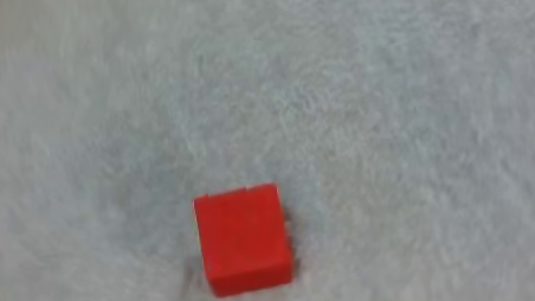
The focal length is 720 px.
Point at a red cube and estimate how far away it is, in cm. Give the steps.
Position in the image: (244, 239)
Endpoints: (234, 190), (254, 290)
Size in pixels = √((254 - 234)² + (290 - 190)²) = 102 px
True size ≈ 5.1 cm
Depth = focal length · true size / size in pixels = 720 · 5.1 / 102 = 36.0 cm
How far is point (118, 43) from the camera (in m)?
0.417
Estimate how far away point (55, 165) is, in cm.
39.0
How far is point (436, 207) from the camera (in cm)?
37.4
